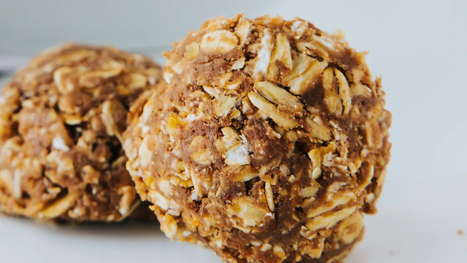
- required jaw opening for the energy ball at pixel 262,144: 39 millimeters
- range to the energy ball at pixel 262,144: 160 millimeters
